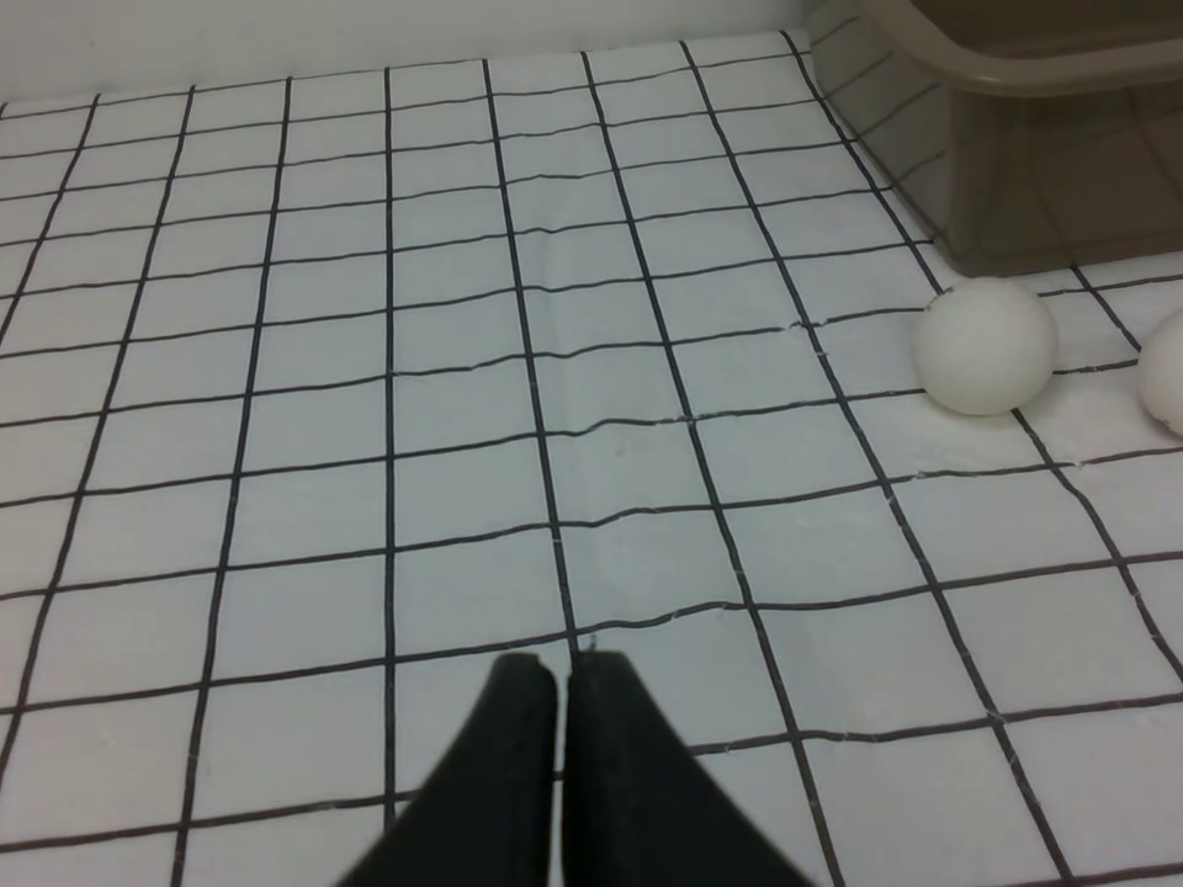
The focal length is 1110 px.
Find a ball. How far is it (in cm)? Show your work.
Location: (988, 324)
Edges: (985, 279), (985, 414)
Size in pixels = 414 - 279 = 135 px
Physical size ~ 3.9 cm
Distance = focal length * physical size / size in pixels = 1110 * 3.9 / 135 = 32.1 cm
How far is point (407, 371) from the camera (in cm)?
37.1
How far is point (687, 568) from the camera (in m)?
0.299
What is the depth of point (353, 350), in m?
0.381
